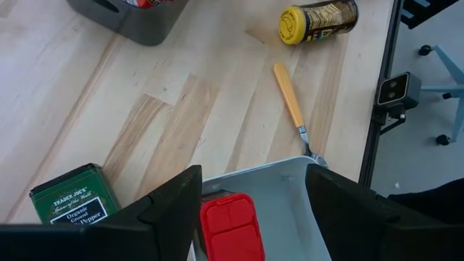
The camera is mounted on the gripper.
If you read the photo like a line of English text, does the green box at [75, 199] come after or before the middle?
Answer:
before
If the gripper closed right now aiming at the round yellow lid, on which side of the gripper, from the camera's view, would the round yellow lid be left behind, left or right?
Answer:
right
